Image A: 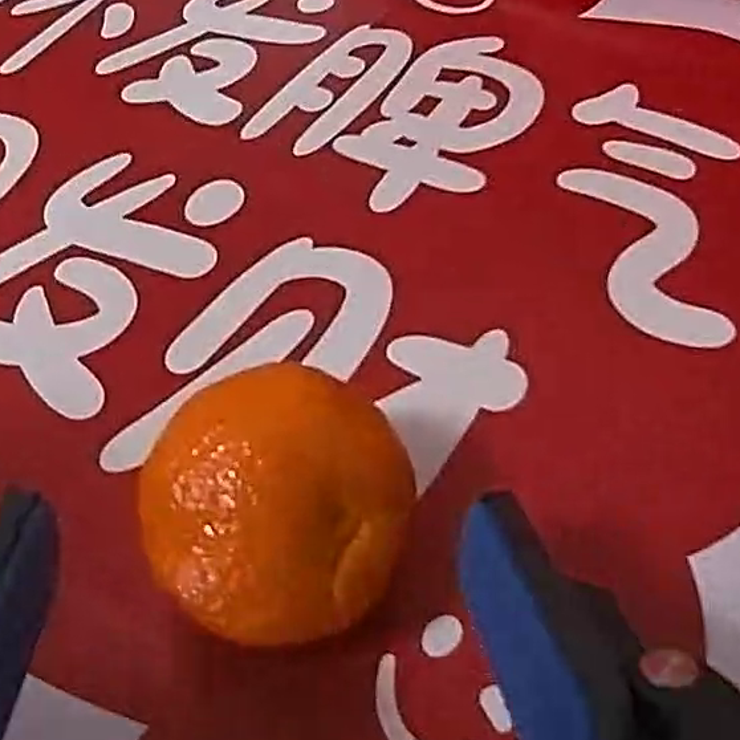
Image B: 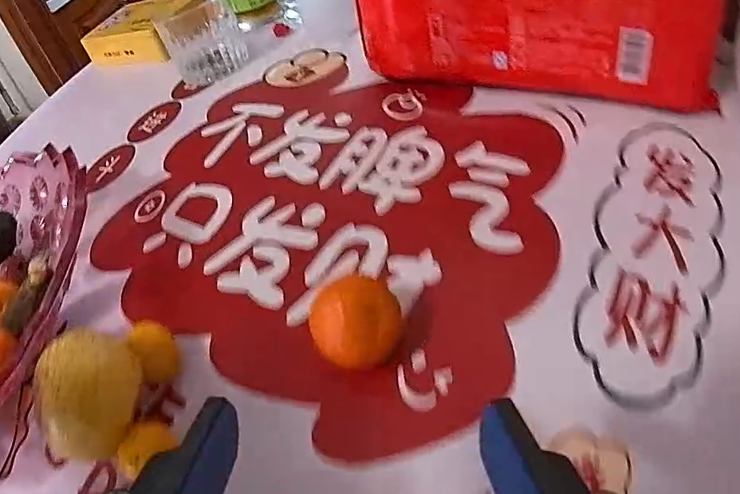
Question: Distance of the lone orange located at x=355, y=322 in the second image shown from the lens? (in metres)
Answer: 0.219

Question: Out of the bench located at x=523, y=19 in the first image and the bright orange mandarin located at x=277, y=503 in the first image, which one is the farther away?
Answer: bench

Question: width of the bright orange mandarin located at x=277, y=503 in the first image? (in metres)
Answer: 0.042

